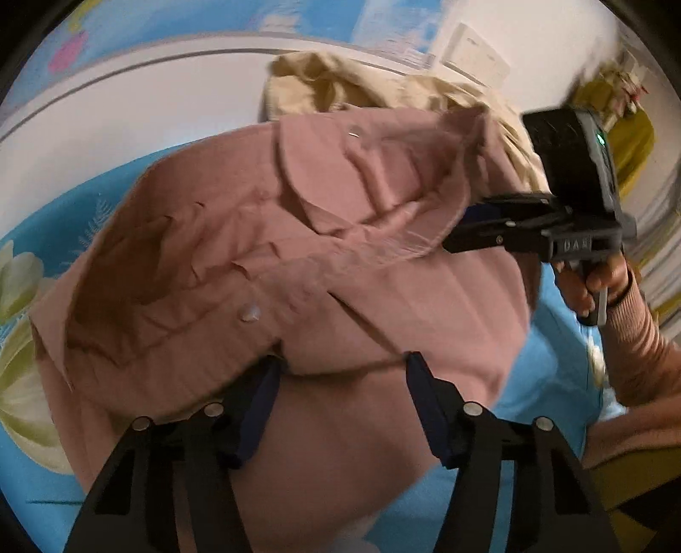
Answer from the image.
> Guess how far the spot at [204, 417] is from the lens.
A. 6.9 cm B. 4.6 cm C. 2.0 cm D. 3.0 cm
A
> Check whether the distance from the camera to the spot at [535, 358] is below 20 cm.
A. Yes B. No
B
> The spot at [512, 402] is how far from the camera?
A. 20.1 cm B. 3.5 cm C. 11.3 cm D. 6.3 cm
A
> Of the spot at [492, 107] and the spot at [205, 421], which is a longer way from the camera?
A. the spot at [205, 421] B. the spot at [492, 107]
B
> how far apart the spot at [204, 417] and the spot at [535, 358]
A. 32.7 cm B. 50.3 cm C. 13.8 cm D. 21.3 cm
A
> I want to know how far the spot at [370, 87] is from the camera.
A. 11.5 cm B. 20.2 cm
B
